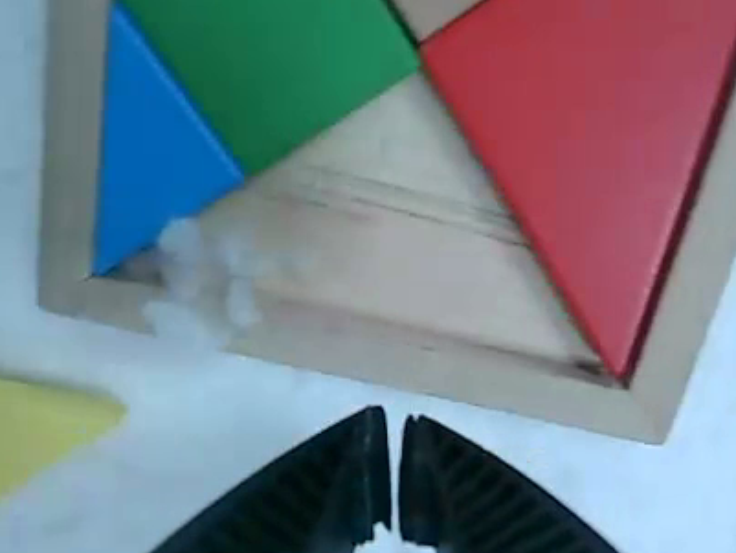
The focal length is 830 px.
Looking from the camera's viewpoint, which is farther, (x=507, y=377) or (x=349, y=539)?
(x=507, y=377)

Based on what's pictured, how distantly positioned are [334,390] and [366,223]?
1.49 inches

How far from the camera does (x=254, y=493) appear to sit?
4.24 inches

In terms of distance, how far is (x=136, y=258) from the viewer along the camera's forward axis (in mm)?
156

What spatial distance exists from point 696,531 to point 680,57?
104 millimetres

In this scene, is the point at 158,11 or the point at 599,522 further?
the point at 599,522

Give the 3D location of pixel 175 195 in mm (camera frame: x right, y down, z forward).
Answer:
(-34, -14, 149)

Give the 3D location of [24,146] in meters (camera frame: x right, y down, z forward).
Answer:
(-0.063, -0.024, 0.159)

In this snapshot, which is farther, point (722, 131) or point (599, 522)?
point (599, 522)

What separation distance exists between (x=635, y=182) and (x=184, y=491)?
0.12m

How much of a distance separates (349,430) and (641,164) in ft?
0.23

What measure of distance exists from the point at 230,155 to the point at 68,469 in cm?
8.4

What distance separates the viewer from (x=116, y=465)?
0.597ft

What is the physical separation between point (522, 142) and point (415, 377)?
53 millimetres

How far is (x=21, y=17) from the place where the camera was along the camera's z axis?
0.15 meters

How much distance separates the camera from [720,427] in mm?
169

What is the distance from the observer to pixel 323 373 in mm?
171

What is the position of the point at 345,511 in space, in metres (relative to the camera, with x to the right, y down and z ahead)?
(-0.003, 0.033, 0.114)

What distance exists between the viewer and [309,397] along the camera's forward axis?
0.17 meters

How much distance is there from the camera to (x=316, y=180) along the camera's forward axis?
0.15 m

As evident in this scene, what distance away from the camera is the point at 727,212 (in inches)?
5.75
